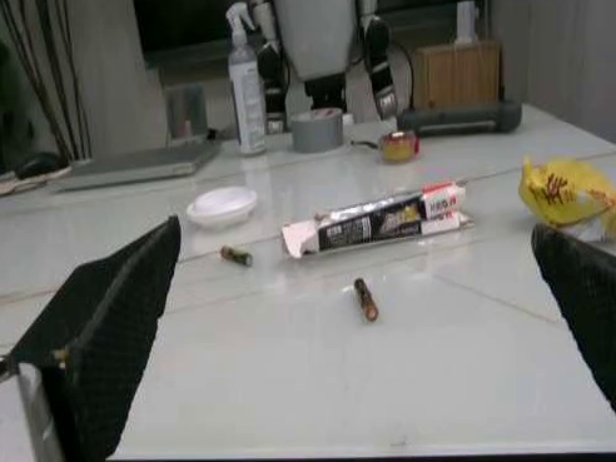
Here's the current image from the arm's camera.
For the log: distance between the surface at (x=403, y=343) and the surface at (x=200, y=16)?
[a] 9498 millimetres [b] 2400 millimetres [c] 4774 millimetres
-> b
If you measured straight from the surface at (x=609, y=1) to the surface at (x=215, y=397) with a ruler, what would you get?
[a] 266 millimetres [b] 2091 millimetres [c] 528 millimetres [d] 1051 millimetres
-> d
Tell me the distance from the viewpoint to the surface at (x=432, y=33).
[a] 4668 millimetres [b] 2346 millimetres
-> b
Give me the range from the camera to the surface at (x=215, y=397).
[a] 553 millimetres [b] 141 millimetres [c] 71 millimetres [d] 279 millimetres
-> d
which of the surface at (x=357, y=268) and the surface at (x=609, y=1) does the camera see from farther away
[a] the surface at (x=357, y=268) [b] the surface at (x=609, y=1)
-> b
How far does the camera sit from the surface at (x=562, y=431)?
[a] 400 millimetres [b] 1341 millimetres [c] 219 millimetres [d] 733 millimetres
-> c
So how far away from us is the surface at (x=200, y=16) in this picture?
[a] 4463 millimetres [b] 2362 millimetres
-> b
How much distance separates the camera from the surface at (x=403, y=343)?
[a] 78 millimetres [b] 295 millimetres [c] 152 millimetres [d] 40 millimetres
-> b
